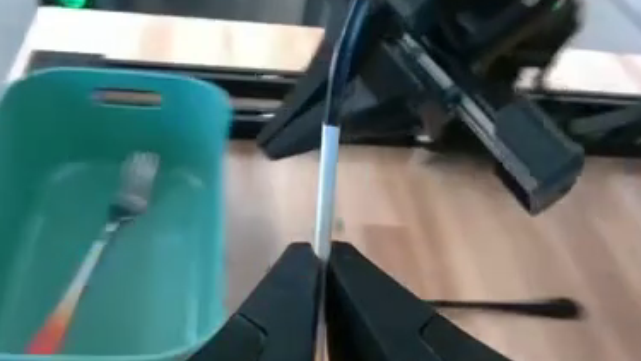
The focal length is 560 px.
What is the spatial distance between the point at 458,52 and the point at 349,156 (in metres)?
0.23

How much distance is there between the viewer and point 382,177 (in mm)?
455

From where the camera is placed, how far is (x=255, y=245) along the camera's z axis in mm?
384

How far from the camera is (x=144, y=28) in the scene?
539mm

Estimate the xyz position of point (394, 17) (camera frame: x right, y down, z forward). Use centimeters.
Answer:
(3.1, -7.0, 24.1)

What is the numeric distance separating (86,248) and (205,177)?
98 millimetres

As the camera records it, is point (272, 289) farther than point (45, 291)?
No

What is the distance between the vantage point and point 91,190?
1.266ft

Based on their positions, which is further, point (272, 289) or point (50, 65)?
point (50, 65)

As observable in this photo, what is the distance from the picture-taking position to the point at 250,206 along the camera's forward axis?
0.41 metres

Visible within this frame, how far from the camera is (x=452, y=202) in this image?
0.45 meters

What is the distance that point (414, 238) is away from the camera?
16.34 inches

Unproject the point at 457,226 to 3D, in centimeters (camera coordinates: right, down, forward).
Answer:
(10.3, 3.5, 43.2)

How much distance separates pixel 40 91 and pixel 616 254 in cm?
43.7

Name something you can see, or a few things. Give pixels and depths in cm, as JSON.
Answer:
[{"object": "red-handled fork", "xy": [86, 269], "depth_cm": 34.1}]

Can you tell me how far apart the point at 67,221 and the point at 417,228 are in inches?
9.90

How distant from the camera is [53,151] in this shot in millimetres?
381

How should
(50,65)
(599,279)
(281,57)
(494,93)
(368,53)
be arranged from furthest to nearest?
(281,57) > (50,65) > (599,279) > (368,53) > (494,93)
